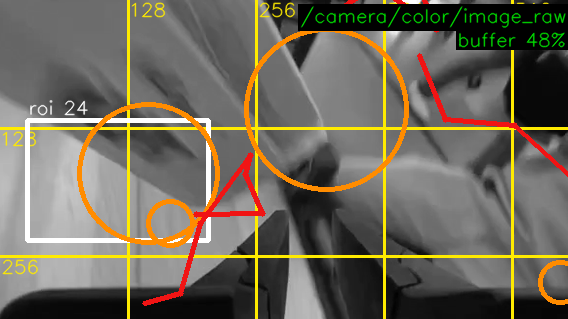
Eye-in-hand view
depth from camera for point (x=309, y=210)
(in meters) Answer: about 0.258 meters
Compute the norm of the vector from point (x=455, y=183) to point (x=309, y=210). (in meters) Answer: about 0.540 meters
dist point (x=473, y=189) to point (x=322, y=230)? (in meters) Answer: about 0.554 meters
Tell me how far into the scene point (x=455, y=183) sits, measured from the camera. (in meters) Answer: about 0.675 meters
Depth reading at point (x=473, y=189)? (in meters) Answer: about 0.660 meters
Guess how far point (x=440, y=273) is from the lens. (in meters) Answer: about 0.063 meters
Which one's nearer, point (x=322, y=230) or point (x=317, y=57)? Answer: point (x=322, y=230)
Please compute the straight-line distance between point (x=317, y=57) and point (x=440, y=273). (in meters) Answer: about 2.354 meters
